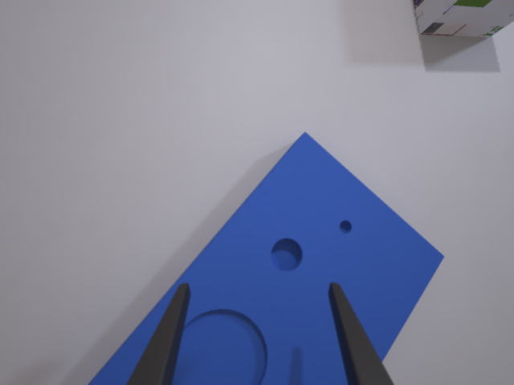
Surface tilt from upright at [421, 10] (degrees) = 0
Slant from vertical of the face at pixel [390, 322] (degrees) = 90
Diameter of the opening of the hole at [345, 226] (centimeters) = 0.7
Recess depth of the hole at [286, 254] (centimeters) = 0.7
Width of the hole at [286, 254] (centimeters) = 1.7
